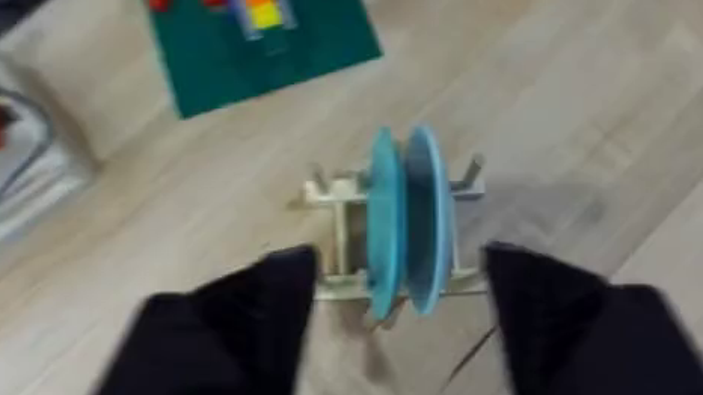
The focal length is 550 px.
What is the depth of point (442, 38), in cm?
42.9
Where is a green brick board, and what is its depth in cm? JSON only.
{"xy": [225, 67], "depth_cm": 42.0}
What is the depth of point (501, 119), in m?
0.41
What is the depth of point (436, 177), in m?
0.28
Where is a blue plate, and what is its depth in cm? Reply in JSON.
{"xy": [385, 190], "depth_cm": 30.3}
